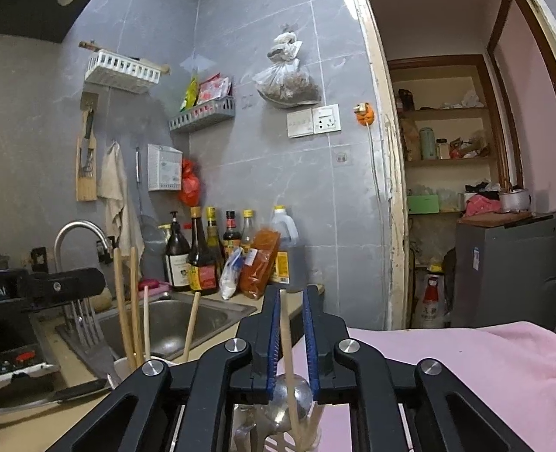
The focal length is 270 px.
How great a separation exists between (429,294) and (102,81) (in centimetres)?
194.0

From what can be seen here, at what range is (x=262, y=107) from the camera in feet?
2.83

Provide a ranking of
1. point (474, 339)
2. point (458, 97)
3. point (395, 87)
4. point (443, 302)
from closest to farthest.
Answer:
point (474, 339) → point (443, 302) → point (458, 97) → point (395, 87)

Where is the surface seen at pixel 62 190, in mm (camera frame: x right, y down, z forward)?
(-624, -101, 583)

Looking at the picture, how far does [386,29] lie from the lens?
5.127ft

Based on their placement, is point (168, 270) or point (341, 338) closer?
point (341, 338)

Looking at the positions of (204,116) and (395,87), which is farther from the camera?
(395,87)

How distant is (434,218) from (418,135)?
25.11 inches

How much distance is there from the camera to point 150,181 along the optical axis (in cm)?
85.1

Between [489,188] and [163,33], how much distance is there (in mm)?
2156

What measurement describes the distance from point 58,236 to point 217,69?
2.822ft

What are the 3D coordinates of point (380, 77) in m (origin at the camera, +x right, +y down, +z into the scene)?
(0.306, -0.449, 0.680)

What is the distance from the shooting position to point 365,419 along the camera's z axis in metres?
0.05

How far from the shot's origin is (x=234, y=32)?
0.90m

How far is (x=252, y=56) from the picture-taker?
34.09 inches

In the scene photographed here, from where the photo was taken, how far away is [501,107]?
1.27 meters

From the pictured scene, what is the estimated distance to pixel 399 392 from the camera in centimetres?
6.2
